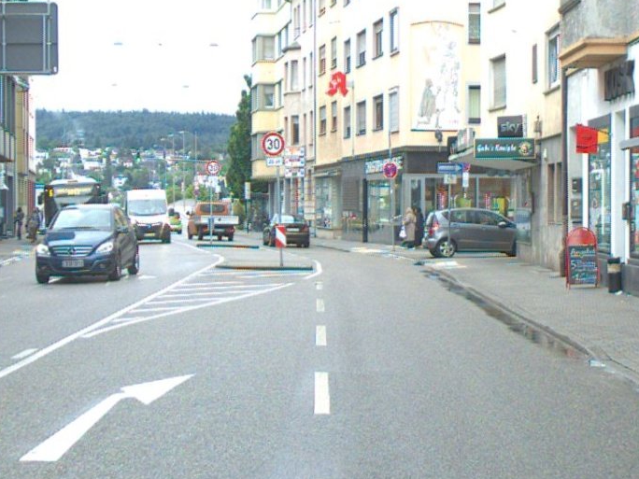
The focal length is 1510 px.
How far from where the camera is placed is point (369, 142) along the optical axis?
68541 mm

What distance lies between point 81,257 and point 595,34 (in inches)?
484

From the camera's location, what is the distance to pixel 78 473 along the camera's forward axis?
29.2ft

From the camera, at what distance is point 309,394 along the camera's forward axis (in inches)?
496

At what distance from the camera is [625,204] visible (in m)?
28.4

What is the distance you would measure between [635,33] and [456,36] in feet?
112

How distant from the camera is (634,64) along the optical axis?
26424mm

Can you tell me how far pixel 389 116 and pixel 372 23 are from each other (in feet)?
19.1

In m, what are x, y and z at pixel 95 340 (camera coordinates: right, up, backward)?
(-2.58, -1.11, -17.46)

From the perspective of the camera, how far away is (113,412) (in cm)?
1138

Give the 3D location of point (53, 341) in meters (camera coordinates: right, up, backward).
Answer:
(-3.07, -1.12, -17.51)

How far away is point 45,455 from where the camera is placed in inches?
372

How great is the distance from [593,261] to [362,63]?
143ft

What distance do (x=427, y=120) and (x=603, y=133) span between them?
1200 inches

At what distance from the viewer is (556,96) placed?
3597 centimetres

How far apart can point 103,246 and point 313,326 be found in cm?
1365

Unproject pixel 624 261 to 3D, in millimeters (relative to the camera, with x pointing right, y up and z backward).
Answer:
(5506, -382, -27201)

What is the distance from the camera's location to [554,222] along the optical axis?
3713cm

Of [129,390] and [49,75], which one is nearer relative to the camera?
[129,390]
